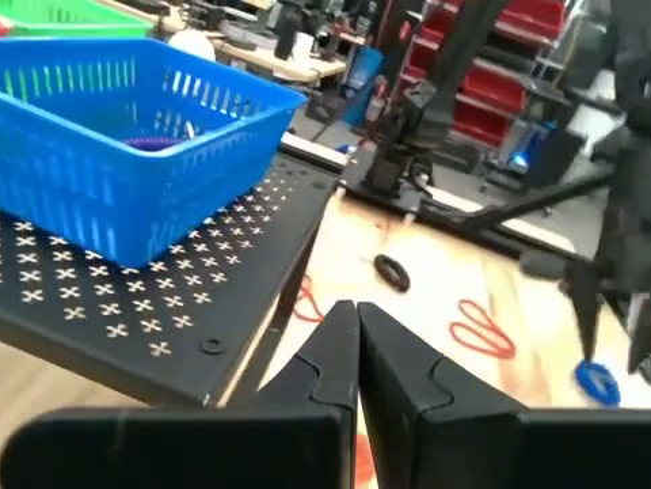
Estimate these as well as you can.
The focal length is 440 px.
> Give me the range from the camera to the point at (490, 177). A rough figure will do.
378 cm
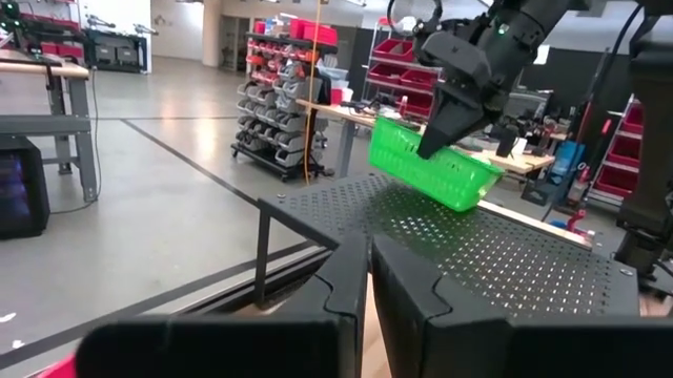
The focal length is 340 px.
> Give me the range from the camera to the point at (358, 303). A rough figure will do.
7 cm
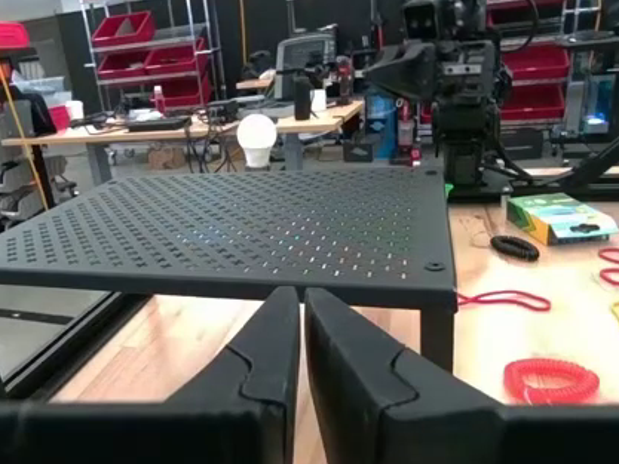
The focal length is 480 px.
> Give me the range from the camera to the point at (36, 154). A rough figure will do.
255 cm
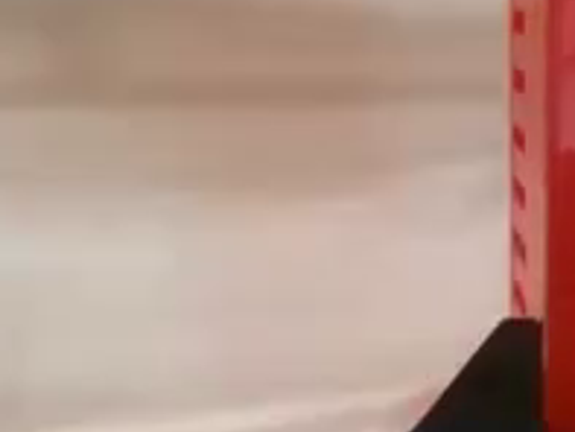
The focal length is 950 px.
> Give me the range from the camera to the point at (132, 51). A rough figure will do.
27 cm
